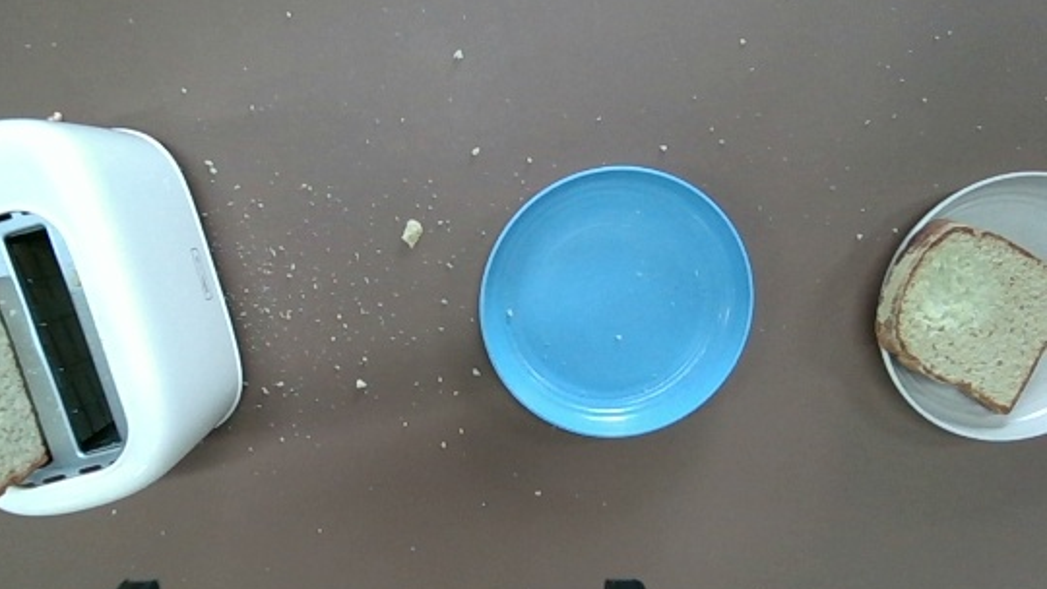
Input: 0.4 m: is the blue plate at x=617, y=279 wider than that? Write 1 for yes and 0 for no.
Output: 0
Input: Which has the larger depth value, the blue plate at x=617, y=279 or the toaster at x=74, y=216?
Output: the blue plate
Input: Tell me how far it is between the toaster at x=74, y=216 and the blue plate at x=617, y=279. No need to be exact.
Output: 0.36 m
